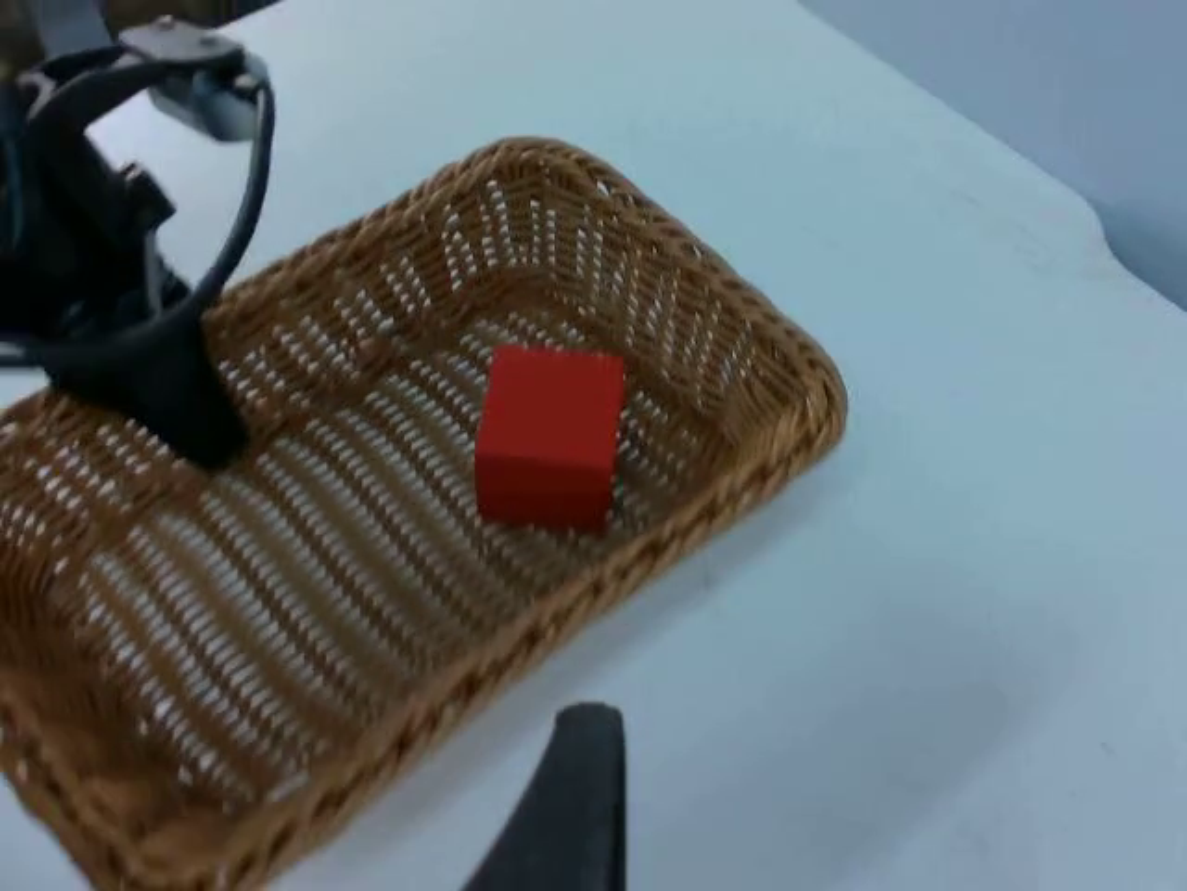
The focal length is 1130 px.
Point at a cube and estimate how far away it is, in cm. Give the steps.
Position in the image: (546, 437)
Edge pixels: (537, 526), (558, 350)
Size in pixels = sqrt((558 - 537)**2 + (526 - 350)**2) = 177 px
Real size ~ 8.5 cm
Depth = focal length * real size / size in pixels = 1130 * 8.5 / 177 = 54.3 cm
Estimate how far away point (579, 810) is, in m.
0.09
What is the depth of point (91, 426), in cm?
51.3
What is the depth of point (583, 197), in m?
0.58
